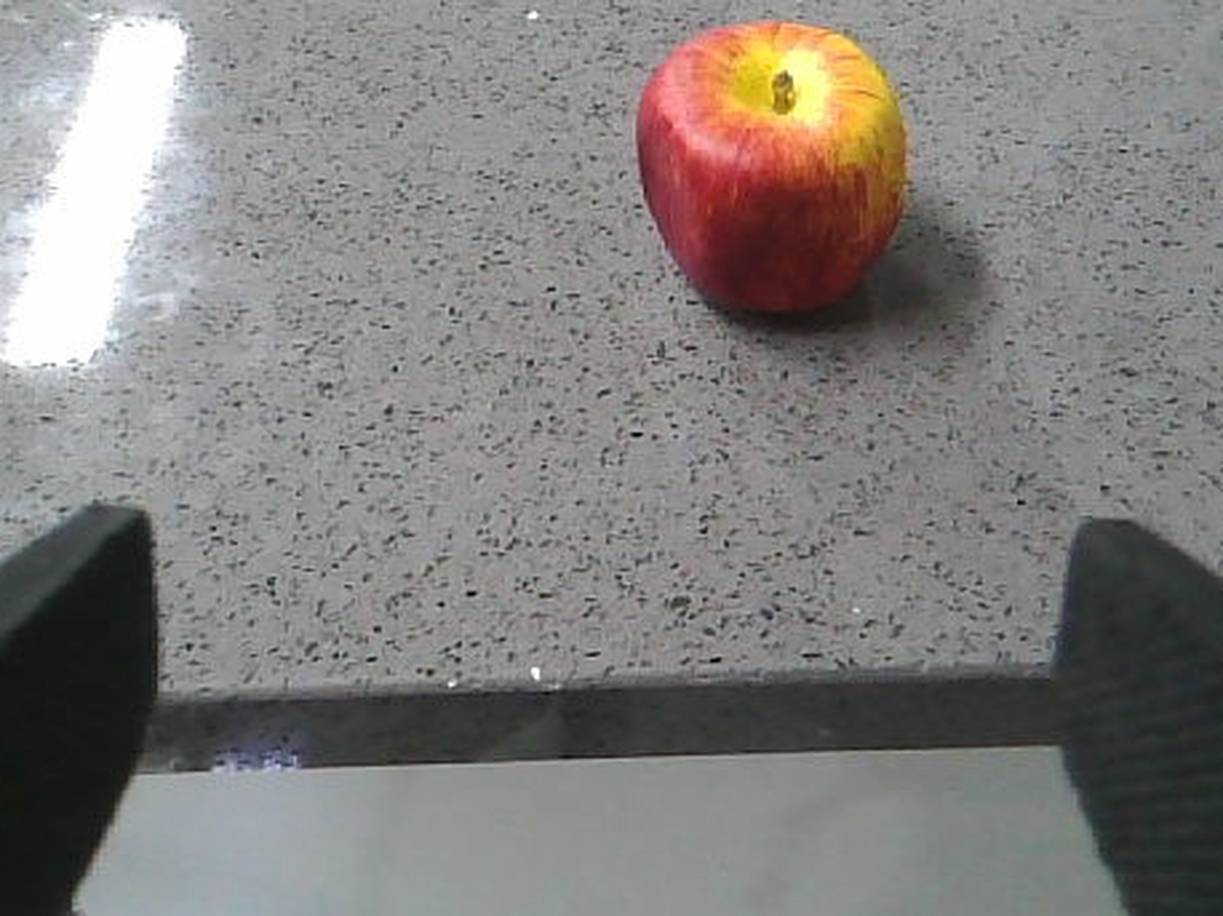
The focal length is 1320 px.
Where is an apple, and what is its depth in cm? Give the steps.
Location: (767, 126)
Endpoints: (771, 22), (771, 311)
Span in pixels = 311 − 22 = 289 px
Real span ≈ 7.6 cm
Depth = focal length × real span / span in pixels = 1320 × 7.6 / 289 = 34.7 cm
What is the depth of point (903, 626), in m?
0.297
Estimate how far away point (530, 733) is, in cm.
29.6
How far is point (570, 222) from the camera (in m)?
0.385
